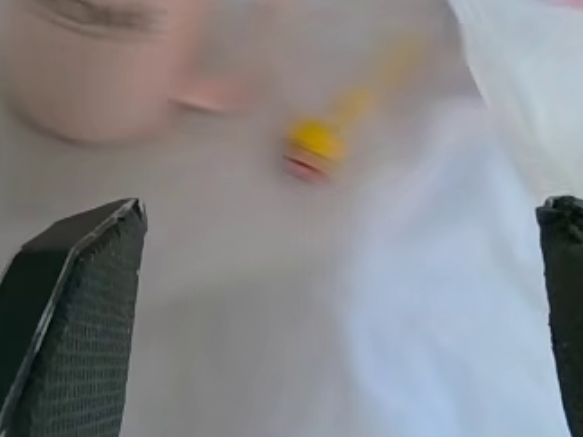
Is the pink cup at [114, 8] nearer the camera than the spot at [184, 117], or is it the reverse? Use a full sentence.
Comparing the pink cup at [114, 8] and the spot at [184, 117], the smaller distance from the camera belongs to the pink cup at [114, 8].

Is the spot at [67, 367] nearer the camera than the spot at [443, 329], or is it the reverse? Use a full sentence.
Comparing the spot at [67, 367] and the spot at [443, 329], the smaller distance from the camera belongs to the spot at [67, 367].

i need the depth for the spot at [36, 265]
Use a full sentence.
Seen from the camera, the spot at [36, 265] lies at a depth of 7.3 cm.

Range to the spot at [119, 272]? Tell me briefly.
The camera depth at the spot at [119, 272] is 9.0 cm.

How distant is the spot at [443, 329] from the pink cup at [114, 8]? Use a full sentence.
The distance separating the pink cup at [114, 8] and the spot at [443, 329] is roughly 16.9 cm.

